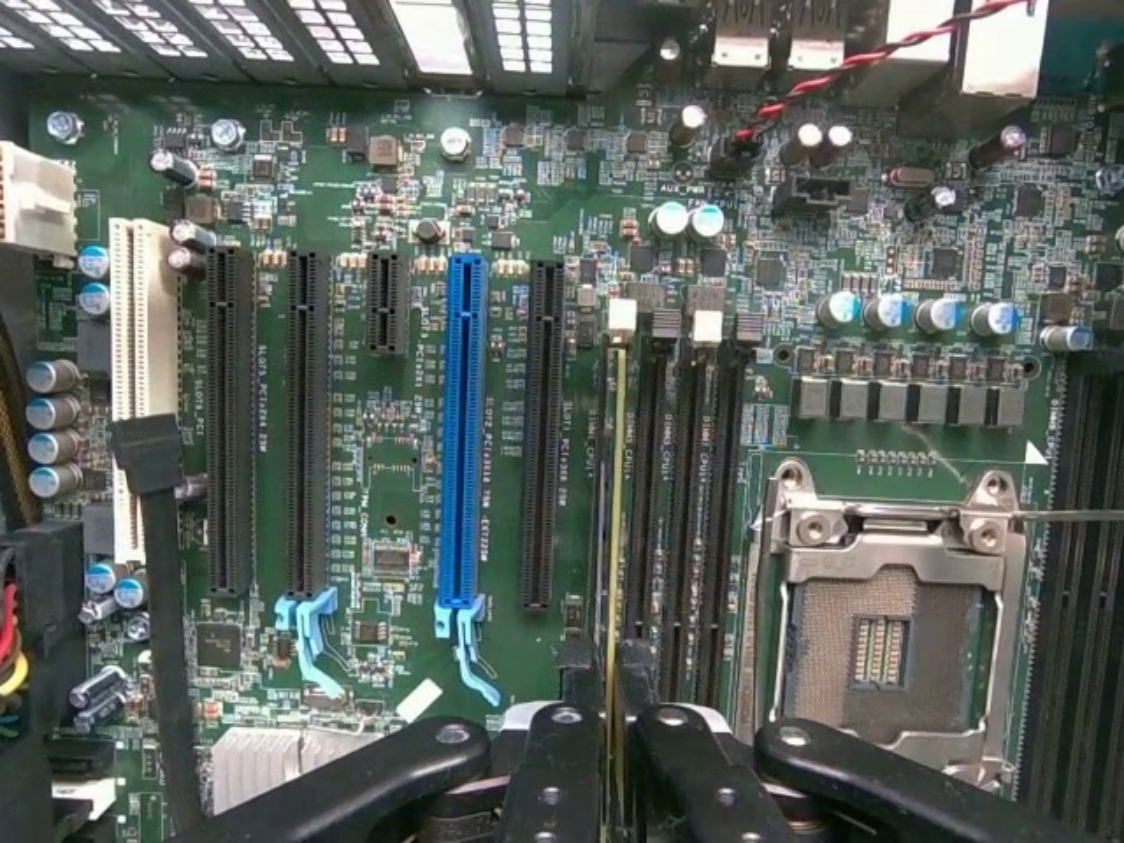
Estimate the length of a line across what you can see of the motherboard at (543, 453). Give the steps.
Actual span ≈ 26.9 cm
Endpoints: (46, 462), (1055, 445)
Span in the image = sqrt((1055 - 46)^2 + (462 - 445)^2) = 1009 px
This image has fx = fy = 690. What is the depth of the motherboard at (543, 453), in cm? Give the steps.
Depth = focal length * actual span / span in the image = 690 * 26.9 / 1009 = 18.4 cm
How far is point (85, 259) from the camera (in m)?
0.172
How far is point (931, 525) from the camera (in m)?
0.185
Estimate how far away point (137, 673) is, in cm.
19.3
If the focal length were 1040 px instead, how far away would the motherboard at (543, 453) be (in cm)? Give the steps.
Depth = focal length * actual span / span in the image = 1040 * 26.9 / 1009 = 27.7 cm
